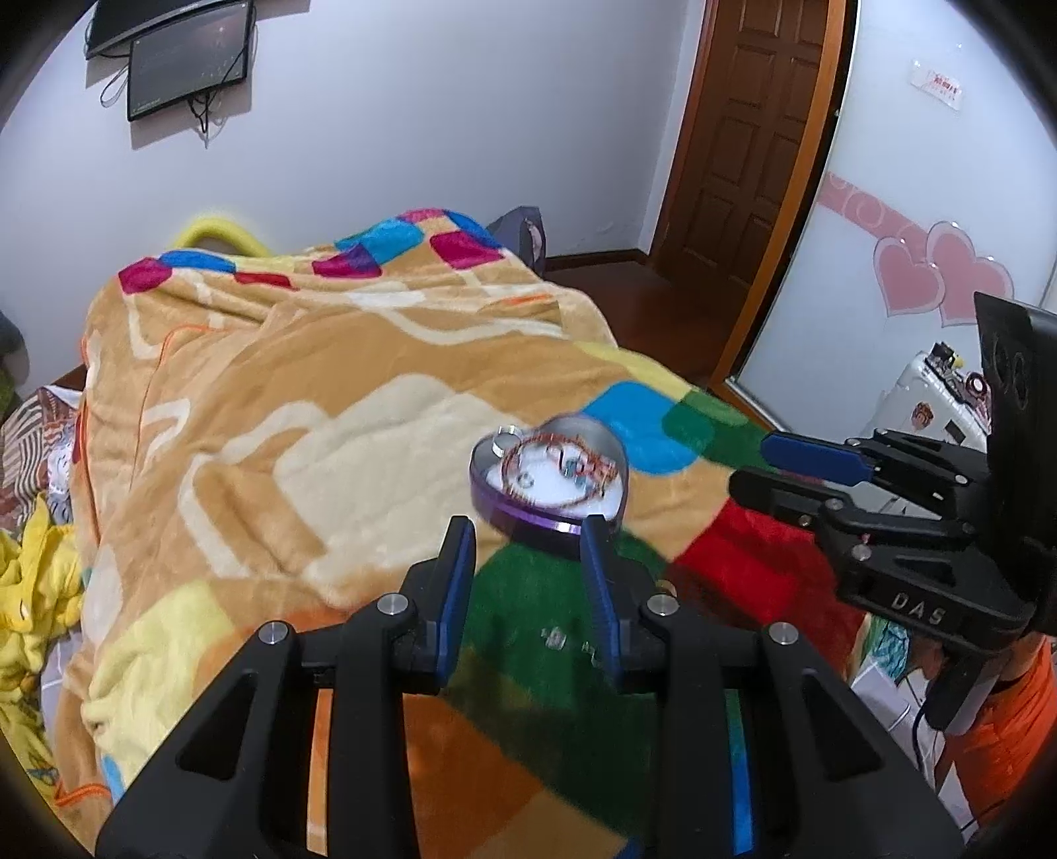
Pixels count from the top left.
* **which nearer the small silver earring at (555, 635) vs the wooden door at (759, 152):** small silver earring
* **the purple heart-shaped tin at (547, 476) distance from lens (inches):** 10.2
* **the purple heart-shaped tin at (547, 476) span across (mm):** 95
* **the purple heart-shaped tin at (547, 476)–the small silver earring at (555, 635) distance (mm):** 101
